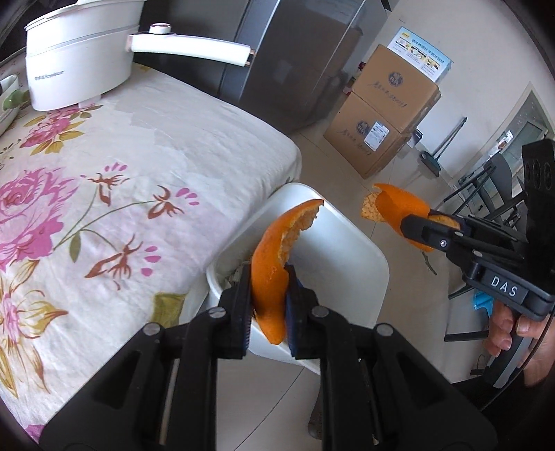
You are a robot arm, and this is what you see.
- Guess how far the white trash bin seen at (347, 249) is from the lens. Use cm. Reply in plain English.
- The distance from the camera to the white trash bin seen at (347, 249) is 34.4 cm.
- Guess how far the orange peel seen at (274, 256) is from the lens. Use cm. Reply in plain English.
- The distance from the camera to the orange peel seen at (274, 256) is 9.3 cm.
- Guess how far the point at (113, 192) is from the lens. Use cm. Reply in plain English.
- The distance from the camera to the point at (113, 192) is 16.0 cm.
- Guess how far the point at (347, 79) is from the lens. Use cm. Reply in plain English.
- The distance from the camera to the point at (347, 79) is 89.4 cm.
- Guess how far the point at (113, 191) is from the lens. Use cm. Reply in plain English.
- The distance from the camera to the point at (113, 191) is 16.0 cm.
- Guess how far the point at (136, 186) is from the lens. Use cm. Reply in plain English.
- The distance from the camera to the point at (136, 186) is 17.2 cm.
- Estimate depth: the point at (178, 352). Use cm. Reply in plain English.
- Seen from the camera, the point at (178, 352) lies at a depth of 6.3 cm.
